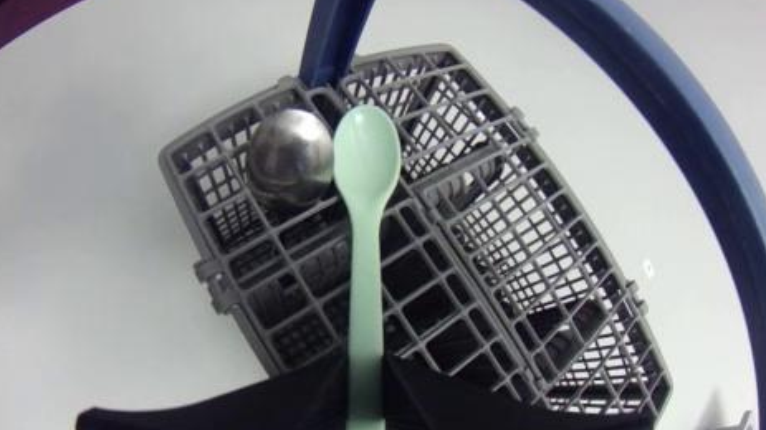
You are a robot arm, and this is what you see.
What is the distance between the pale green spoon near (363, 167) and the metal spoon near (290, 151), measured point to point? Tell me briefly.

About 2.7 centimeters.

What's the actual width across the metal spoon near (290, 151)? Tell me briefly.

Somewhere near 2.6 centimeters.

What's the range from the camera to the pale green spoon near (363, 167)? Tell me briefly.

Maybe 12.1 centimeters.

